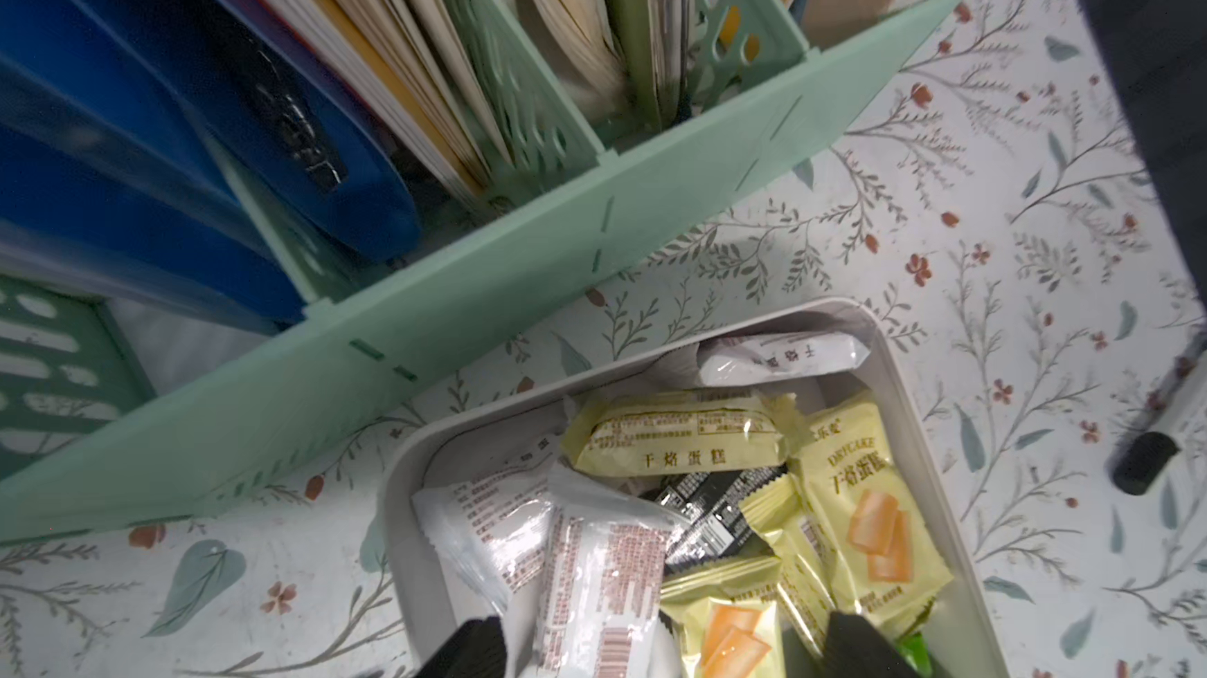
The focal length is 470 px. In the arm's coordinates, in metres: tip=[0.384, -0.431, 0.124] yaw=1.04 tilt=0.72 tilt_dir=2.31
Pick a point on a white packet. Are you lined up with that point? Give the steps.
White packet: at (598, 608)
Going straight down, the gripper lands at: (603, 571)
Gap right in the image ≈ 0.000 m
Gap up in the image ≈ -0.013 m
Image right, in the arm's axes = (cos(yaw), sin(yaw)) = (cos(1.04), sin(1.04)) = (0.506, 0.862)
Image up, in the arm's axes = (-sin(yaw), cos(yaw)) = (-0.862, 0.506)
Move = gap right × image right + gap up × image up = 0.000 × (0.506, 0.862) + (-0.013) × (-0.862, 0.506) = (0.011, -0.007) m
Target = tip + move = (0.384, -0.431) + (0.011, -0.007) = (0.395, -0.438) m
Length of the move = √(0.011² + (-0.007)²) = 0.013 m
Lined up (within 0.02 m)? 0.013 < 0.02, so yes
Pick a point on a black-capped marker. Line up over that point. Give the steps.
Black-capped marker: at (1181, 413)
Going straight down, the gripper lands at: (603, 571)
Gap right in the image ≈ 0.338 m
Gap up in the image ≈ 0.066 m
Image right, in the arm's axes = (cos(yaw), sin(yaw)) = (cos(1.04), sin(1.04)) = (0.506, 0.862)
Image up, in the arm's axes = (-sin(yaw), cos(yaw)) = (-0.862, 0.506)
Move = gap right × image right + gap up × image up = 0.338 × (0.506, 0.862) + 0.066 × (-0.862, 0.506) = (0.114, 0.325) m
Target = tip + move = (0.384, -0.431) + (0.114, 0.325) = (0.498, -0.106) m
Length of the move = √(0.114² + 0.325²) = 0.344 m
Lined up before moving (within 0.02 m)? 0.344 ≥ 0.02, so no
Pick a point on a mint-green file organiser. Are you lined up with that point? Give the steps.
Mint-green file organiser: at (498, 269)
Going straight down, the gripper lands at: (603, 571)
Gap right in the image ≈ -0.038 m
Gap up in the image ≈ 0.085 m
Image right, in the arm's axes = (cos(yaw), sin(yaw)) = (cos(1.04), sin(1.04)) = (0.506, 0.862)
Image up, in the arm's axes = (-sin(yaw), cos(yaw)) = (-0.862, 0.506)
Move = gap right × image right + gap up × image up = -0.038 × (0.506, 0.862) + 0.085 × (-0.862, 0.506) = (-0.092, 0.010) m
Target = tip + move = (0.384, -0.431) + (-0.092, 0.010) = (0.292, -0.421) m
Length of the move = √((-0.092)² + 0.010²) = 0.093 m
Lined up (within 0.02 m)? 0.093 ≥ 0.02, so no
